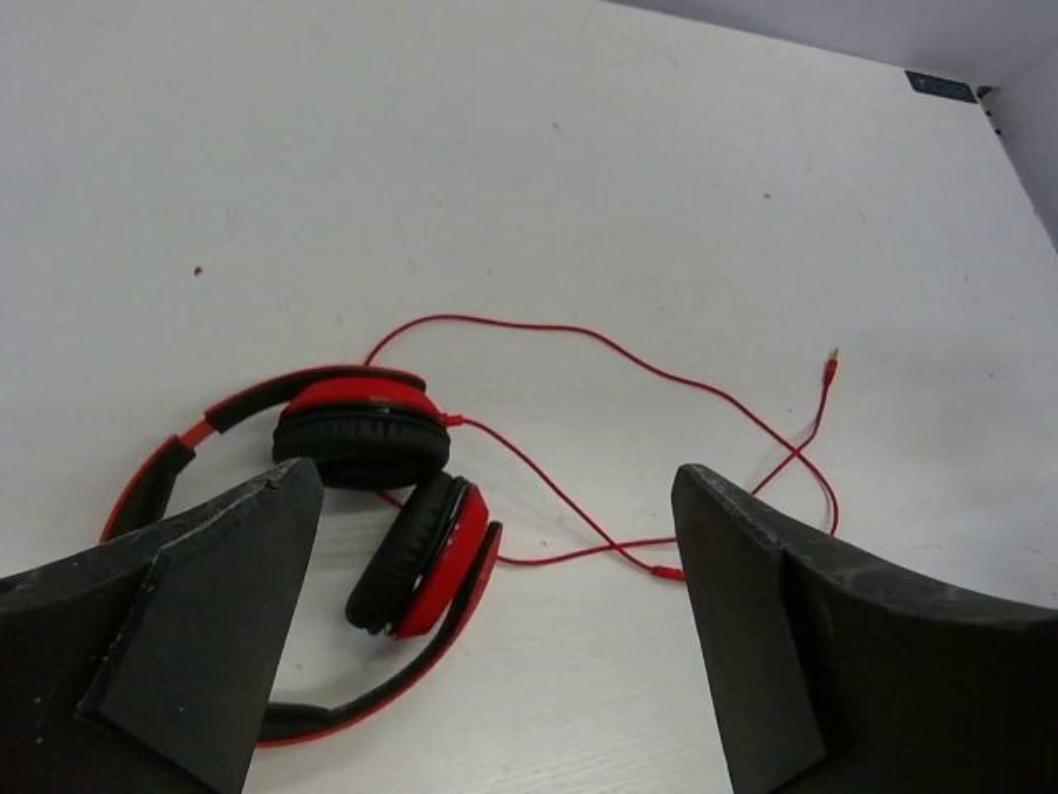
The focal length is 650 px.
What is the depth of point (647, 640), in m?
0.398
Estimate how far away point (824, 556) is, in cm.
8.9
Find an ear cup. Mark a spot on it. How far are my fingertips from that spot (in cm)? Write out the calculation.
Where the fingertips would meet: pixel (493, 476), depth ≈ 14.9 cm
Ear cup: pixel (384, 594), depth ≈ 29.5 cm
Ahead = object depth - fingertip depth = 29.5 - 14.9 = 14.6 cm
Right of the fingertips ≈ -5.5 cm
Down from the fingertips ≈ 7.0 cm
Distance = √(ahead² + right² + down²) = √(14.6² + (-5.5)² + 7.0²) = 17.1 cm
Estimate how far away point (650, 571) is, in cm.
41.5
